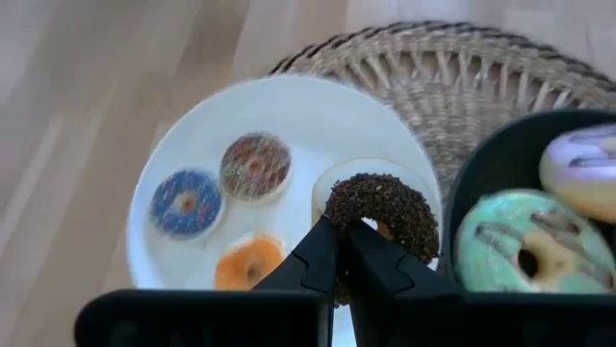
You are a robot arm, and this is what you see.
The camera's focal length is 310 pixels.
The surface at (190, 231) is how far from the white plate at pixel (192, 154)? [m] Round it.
0.05 m
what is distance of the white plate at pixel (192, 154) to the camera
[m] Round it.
0.20 m
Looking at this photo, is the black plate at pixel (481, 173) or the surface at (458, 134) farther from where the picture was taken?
the surface at (458, 134)
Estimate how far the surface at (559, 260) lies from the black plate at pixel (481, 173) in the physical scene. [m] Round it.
0.06 m
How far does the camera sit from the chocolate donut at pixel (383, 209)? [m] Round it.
0.10 m
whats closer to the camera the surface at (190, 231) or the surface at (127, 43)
the surface at (190, 231)
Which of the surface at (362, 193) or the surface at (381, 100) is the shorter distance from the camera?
the surface at (362, 193)
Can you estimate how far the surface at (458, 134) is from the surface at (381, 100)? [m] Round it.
0.06 m
